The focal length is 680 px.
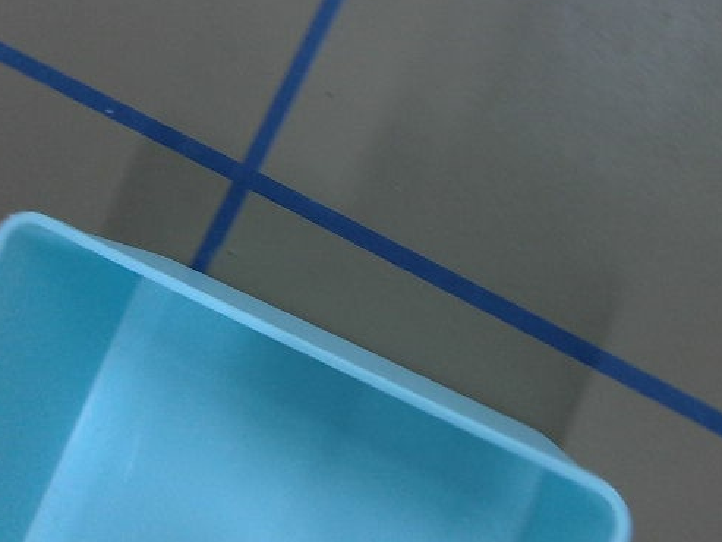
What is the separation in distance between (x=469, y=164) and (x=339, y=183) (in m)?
0.068

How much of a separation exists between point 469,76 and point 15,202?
0.254m

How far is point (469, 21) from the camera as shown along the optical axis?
0.339 metres

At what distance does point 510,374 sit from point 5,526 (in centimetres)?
25.3

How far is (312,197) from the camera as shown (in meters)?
0.350

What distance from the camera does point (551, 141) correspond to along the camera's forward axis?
1.086 feet

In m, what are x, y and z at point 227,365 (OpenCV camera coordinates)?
(-0.068, 0.048, 0.354)

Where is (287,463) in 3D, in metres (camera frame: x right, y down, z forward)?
(-0.036, 0.097, 0.348)

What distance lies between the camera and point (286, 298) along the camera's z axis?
35.1 centimetres

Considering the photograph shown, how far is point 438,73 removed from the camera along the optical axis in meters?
0.341

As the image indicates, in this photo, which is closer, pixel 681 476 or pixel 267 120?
pixel 681 476

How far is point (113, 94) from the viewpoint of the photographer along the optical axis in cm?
36.9

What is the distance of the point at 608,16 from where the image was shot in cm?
32.8

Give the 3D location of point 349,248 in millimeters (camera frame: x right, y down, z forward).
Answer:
(-6, -12, 347)

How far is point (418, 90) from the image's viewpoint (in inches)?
13.50

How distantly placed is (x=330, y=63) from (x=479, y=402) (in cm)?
18.9

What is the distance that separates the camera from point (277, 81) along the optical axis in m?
0.355

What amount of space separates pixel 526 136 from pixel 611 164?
4.4 cm

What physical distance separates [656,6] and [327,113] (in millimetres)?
175

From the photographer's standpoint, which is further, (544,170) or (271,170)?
(271,170)

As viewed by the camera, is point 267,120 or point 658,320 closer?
point 658,320
